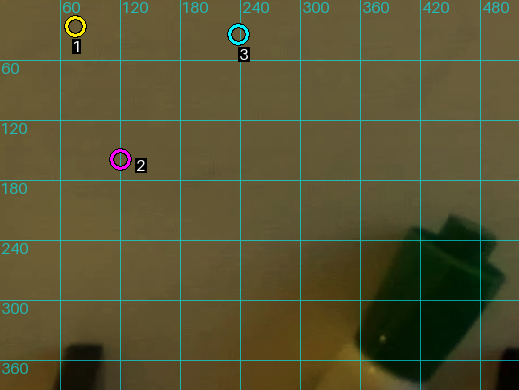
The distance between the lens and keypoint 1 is 13.6 cm.
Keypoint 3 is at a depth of 14.1 cm.
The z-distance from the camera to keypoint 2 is 14.4 cm.
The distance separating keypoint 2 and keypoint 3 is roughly 3.0 cm.
